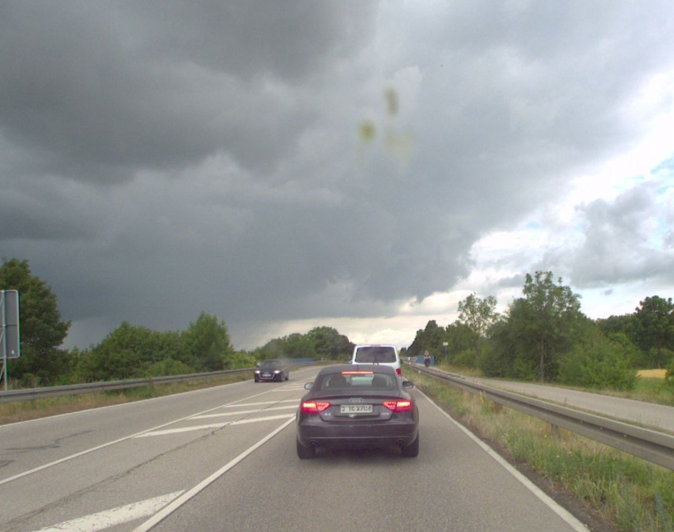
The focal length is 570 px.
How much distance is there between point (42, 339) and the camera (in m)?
33.8

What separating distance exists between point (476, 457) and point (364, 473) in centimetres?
183

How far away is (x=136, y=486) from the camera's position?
661cm

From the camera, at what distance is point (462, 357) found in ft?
170

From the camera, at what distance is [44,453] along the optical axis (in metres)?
9.16

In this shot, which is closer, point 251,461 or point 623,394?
point 251,461

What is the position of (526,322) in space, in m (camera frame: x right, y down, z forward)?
(10.26, 3.03, 29.74)

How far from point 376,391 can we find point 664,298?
70421 mm

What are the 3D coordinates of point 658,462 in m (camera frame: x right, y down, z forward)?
(3.03, 1.81, 4.93)

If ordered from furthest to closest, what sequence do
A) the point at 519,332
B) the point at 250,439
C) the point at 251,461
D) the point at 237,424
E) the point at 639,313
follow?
the point at 639,313 → the point at 519,332 → the point at 237,424 → the point at 250,439 → the point at 251,461

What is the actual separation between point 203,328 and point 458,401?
3325 cm

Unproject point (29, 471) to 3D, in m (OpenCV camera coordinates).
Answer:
(-4.16, 2.79, 7.76)

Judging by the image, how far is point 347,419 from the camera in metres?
7.53

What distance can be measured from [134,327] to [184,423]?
112 ft

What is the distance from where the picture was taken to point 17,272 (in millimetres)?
33322

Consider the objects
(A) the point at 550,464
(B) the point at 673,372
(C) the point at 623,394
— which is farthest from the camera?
(C) the point at 623,394

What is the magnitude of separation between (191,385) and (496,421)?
2169 cm

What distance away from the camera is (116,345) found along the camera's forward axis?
41.9 m

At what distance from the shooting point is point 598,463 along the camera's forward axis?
5.73 metres

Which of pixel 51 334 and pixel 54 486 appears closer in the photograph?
pixel 54 486

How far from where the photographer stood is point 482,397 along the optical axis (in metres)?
12.3

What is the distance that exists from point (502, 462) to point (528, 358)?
2668cm

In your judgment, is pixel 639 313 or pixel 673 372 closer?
pixel 673 372
